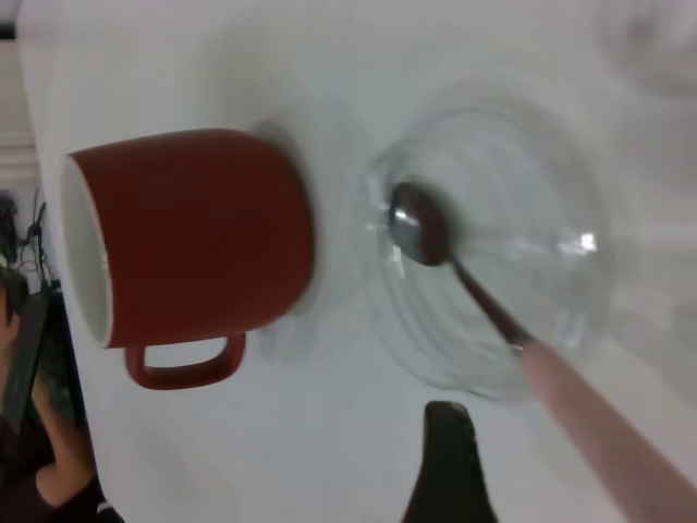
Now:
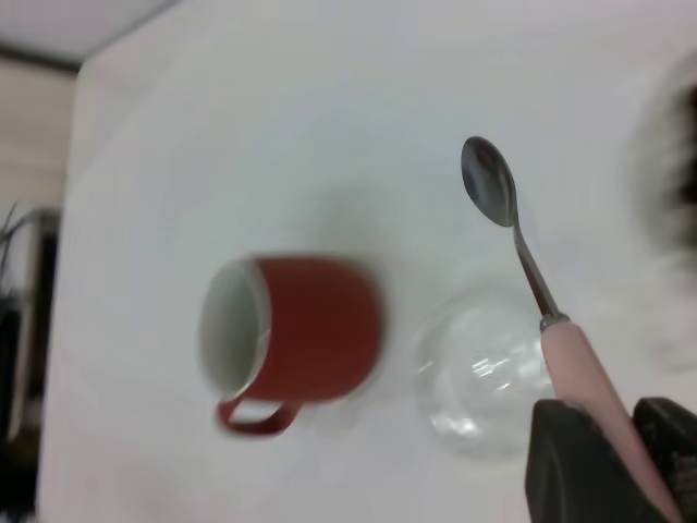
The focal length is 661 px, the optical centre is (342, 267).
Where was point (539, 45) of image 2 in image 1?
out of view
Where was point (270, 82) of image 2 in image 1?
out of view
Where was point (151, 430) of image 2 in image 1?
[150, 400]
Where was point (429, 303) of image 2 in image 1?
[351, 158]
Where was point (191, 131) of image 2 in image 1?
[99, 40]
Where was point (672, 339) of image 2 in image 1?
out of view
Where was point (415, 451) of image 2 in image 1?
[378, 374]
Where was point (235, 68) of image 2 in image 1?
out of view
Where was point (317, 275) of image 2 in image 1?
[184, 155]
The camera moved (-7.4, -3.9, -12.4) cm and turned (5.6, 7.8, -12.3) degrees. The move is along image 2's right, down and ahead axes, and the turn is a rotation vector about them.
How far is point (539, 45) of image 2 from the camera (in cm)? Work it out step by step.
Match in image 1: out of view, so can't triangulate
Depth by eye ~ 33.4 cm
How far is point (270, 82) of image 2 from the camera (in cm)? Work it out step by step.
Match in image 1: out of view, so can't triangulate
Depth by eye ~ 52.2 cm
